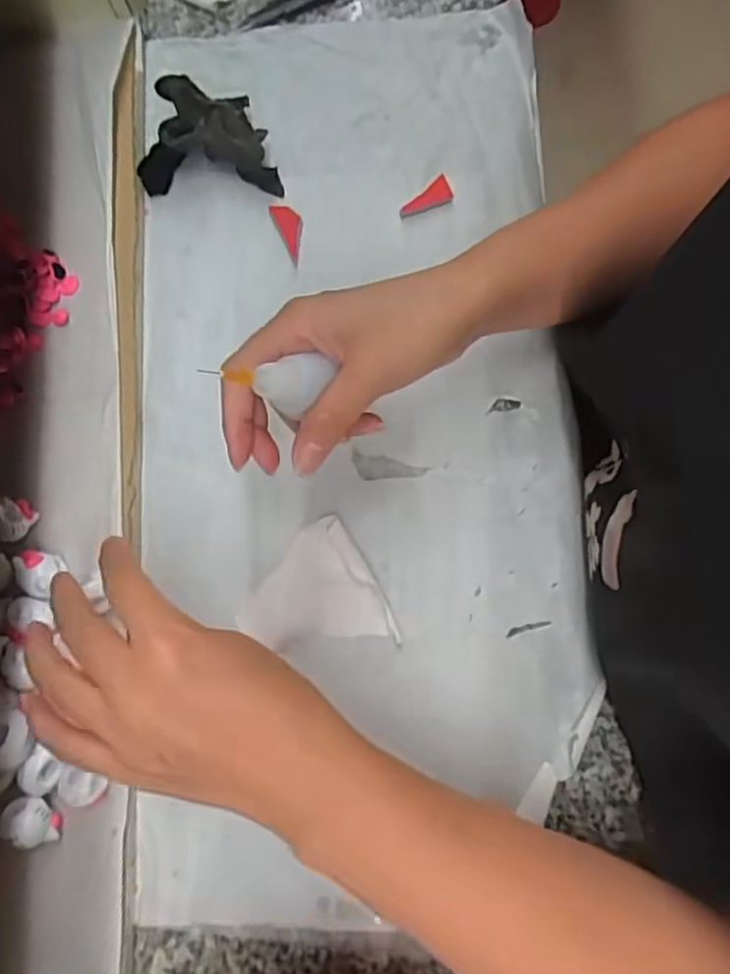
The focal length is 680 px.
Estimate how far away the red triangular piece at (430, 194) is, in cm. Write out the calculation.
Edge pixels: (402, 219), (448, 180)
Real size ≈ 3.5 cm
Size in the image = √((448 − 402)² + (219 − 180)²) = 60 px
Distance = focal length × real size / size in the image = 680 × 3.5 / 60 = 39.7 cm
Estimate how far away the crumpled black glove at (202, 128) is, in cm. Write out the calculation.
Edge pixels: (137, 173), (279, 174)
Real size ≈ 8.3 cm
Size in the image = √((279 − 137)² + (174 − 173)²) = 142 px
Distance = focal length × real size / size in the image = 680 × 8.3 / 142 = 39.7 cm
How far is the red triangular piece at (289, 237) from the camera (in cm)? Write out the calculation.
Edge pixels: (269, 206), (297, 266)
Real size ≈ 3.9 cm
Size in the image = √((297 − 269)² + (266 − 206)²) = 66 px
Distance = focal length × real size / size in the image = 680 × 3.9 / 66 = 40.2 cm
